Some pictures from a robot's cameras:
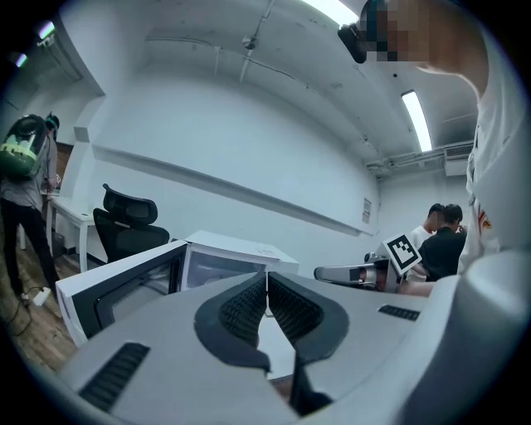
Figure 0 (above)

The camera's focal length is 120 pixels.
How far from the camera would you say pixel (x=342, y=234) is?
228 cm.
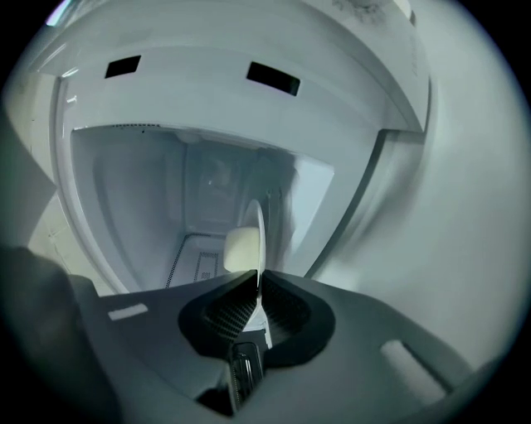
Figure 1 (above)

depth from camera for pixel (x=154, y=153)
16 cm.
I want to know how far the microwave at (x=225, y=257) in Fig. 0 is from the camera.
41 cm.
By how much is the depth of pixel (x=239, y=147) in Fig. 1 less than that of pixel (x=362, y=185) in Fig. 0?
214 cm.
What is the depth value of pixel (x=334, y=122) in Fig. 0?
180 cm.
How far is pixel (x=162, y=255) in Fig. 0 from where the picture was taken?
22 cm.
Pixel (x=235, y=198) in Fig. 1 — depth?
34 cm.
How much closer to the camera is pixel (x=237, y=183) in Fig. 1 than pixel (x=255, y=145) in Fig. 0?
114 cm.
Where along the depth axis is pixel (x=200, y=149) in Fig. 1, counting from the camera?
27 cm.
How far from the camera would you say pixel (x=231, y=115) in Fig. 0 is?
134 cm.
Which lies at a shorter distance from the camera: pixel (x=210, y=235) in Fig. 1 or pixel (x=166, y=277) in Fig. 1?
Pixel (x=166, y=277) in Fig. 1.
